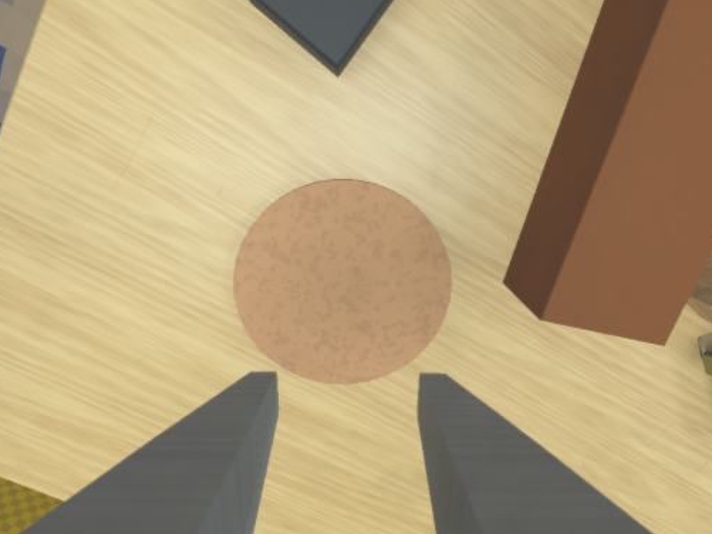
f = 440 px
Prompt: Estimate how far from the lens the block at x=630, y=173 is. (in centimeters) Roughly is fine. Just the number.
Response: 15

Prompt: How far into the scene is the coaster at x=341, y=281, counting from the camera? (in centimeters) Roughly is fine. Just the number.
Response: 20

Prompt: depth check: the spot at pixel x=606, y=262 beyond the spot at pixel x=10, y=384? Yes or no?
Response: no

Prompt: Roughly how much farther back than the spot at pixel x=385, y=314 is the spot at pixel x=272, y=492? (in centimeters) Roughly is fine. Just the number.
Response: 4

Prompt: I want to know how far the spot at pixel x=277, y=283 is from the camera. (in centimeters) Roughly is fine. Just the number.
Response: 20

